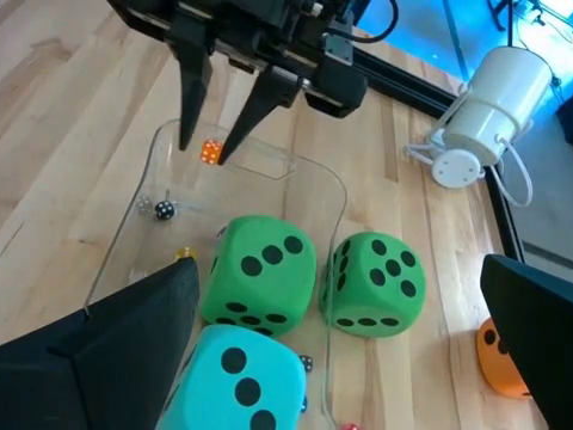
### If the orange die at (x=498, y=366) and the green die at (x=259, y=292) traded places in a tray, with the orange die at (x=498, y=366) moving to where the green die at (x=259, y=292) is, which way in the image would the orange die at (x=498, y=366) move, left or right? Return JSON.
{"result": "left"}

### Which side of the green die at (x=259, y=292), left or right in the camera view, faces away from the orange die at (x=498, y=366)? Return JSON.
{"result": "left"}

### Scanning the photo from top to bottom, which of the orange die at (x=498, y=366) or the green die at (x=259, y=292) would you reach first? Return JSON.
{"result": "the green die"}

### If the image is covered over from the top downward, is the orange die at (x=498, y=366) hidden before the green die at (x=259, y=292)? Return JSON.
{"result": "no"}

